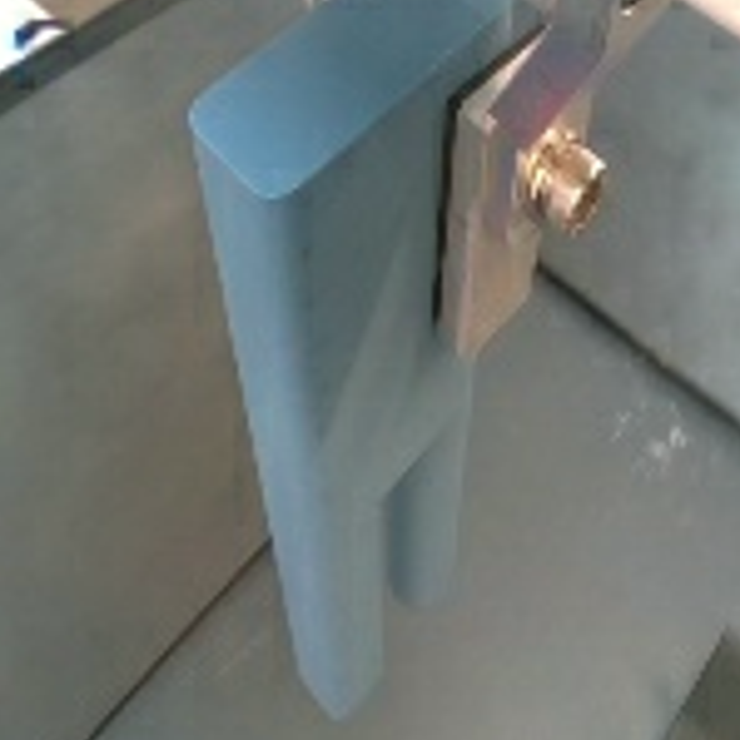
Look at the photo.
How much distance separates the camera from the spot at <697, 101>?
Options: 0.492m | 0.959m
0.492m
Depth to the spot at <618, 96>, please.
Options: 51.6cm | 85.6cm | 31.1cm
51.6cm
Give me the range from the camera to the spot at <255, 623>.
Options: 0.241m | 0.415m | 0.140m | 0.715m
0.415m
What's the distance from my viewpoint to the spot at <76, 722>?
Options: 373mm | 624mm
373mm
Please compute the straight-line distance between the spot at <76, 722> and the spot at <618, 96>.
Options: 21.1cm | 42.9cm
42.9cm
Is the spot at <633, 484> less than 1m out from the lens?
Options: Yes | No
Yes
